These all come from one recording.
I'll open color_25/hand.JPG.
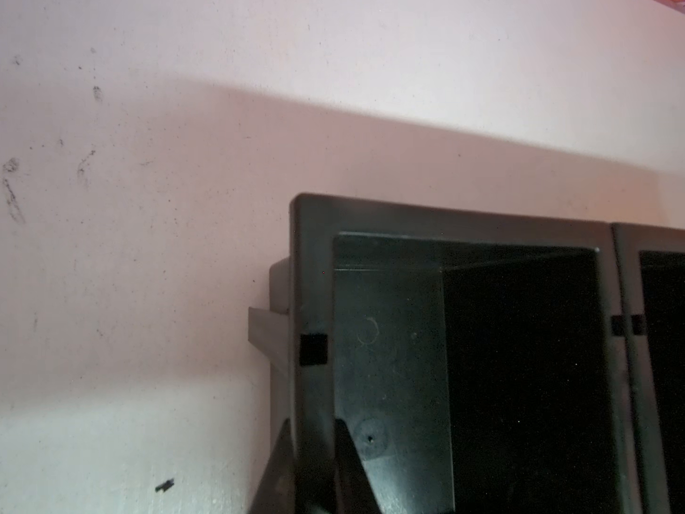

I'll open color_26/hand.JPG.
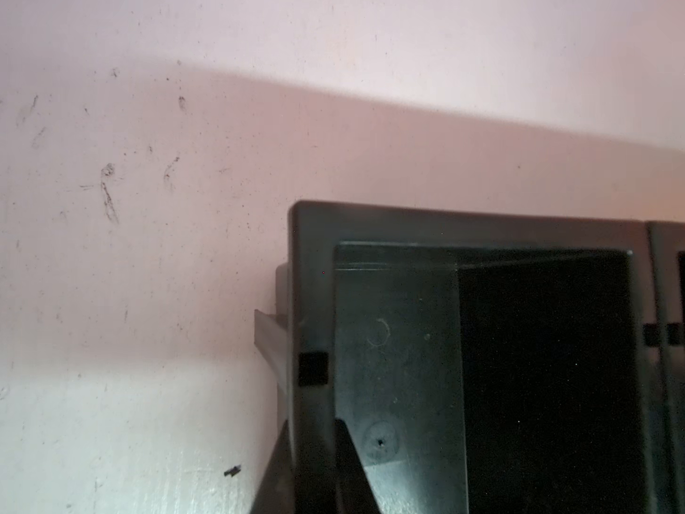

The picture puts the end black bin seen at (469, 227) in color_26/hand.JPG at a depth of 0.090 m.
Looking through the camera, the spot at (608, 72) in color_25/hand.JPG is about 0.282 m away.
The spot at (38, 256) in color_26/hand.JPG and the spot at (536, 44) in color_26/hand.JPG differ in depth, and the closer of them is the spot at (38, 256) in color_26/hand.JPG.
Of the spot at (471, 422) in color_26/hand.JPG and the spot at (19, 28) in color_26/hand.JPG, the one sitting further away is the spot at (471, 422) in color_26/hand.JPG.
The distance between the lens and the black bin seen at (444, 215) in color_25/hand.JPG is 0.104 m.
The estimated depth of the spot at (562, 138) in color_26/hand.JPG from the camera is 0.221 m.
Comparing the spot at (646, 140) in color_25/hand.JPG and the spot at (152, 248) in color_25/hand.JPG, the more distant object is the spot at (646, 140) in color_25/hand.JPG.
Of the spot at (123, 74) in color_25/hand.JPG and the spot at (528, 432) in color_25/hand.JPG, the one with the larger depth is the spot at (528, 432) in color_25/hand.JPG.
